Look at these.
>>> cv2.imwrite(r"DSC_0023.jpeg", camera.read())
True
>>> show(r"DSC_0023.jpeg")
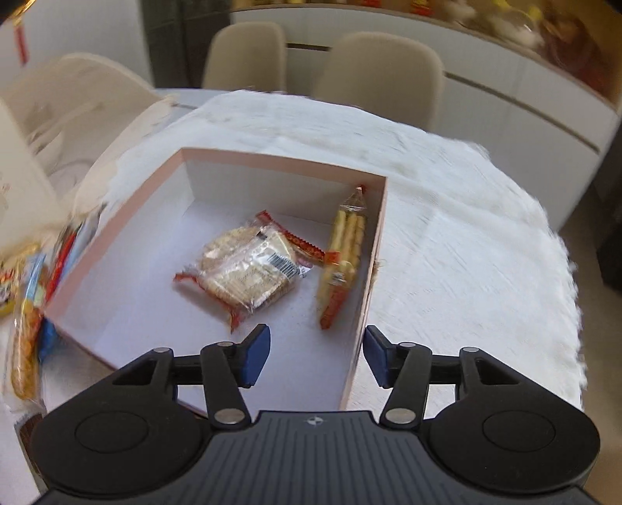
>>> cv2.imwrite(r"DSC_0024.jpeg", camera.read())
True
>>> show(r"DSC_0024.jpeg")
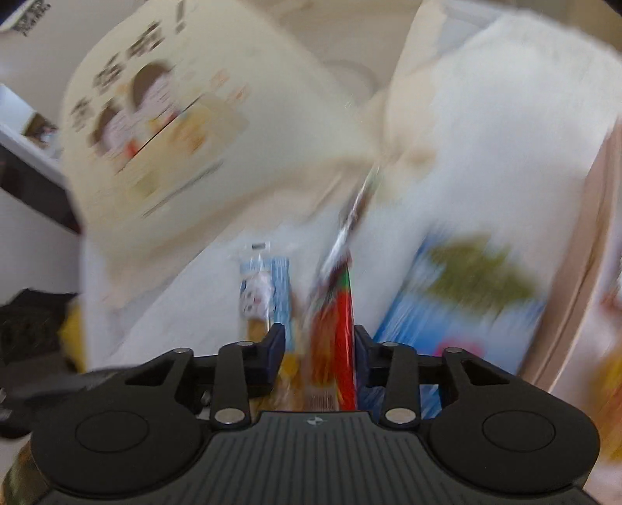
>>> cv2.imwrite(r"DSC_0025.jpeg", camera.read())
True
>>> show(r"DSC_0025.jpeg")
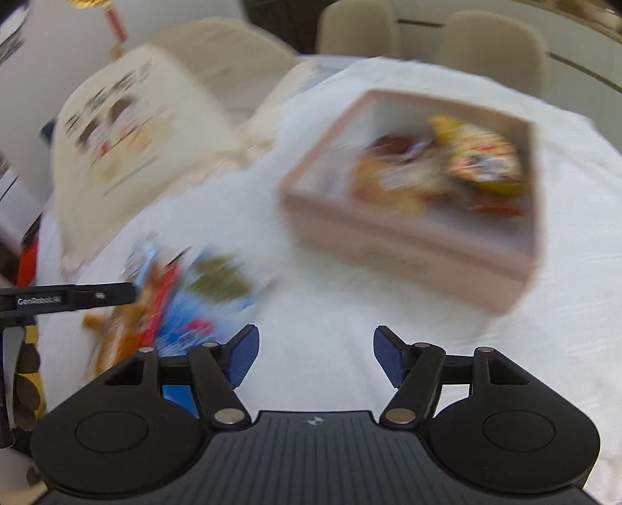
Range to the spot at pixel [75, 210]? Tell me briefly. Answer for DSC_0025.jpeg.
That's 35.3cm.
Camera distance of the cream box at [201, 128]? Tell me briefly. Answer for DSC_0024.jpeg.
Roughly 20.9cm from the viewpoint.
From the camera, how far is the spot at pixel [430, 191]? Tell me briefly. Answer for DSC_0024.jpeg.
The camera is 19.3cm from the spot at pixel [430, 191].
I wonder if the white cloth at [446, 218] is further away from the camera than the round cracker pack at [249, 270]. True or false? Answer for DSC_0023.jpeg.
true
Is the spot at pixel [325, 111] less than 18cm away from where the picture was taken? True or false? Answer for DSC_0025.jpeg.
false
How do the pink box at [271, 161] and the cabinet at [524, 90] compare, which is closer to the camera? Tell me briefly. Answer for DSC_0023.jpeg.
The pink box, I think.
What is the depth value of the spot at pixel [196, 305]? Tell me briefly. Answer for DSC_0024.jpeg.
The depth is 23.9cm.
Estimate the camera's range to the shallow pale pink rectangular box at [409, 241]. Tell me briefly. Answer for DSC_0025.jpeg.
18.3cm.
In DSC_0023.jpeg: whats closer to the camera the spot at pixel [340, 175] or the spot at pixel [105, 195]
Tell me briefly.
The spot at pixel [340, 175] sits closer.
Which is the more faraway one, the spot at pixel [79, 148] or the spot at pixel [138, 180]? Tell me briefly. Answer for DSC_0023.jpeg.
The spot at pixel [79, 148] is the more distant one.
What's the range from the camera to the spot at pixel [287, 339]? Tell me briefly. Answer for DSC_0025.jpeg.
Depth: 22.5cm.
